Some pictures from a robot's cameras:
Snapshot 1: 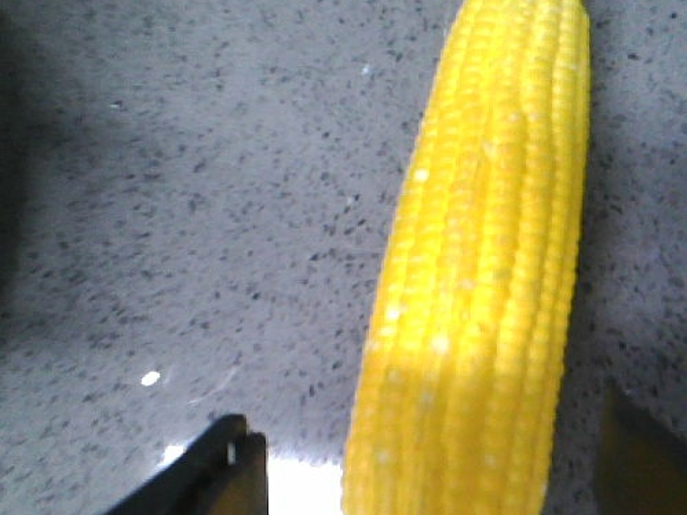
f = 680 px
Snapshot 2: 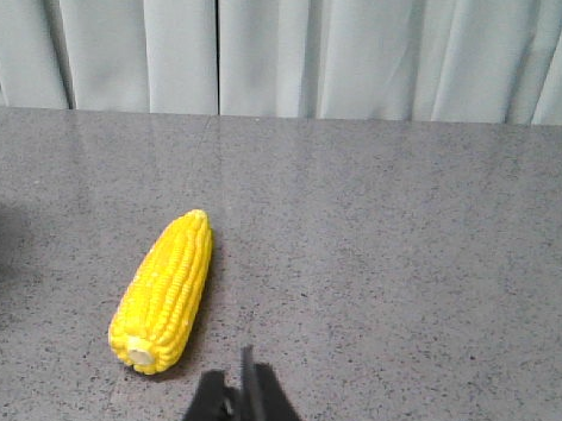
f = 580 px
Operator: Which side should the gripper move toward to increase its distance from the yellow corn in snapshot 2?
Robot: right
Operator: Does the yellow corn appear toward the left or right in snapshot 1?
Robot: right
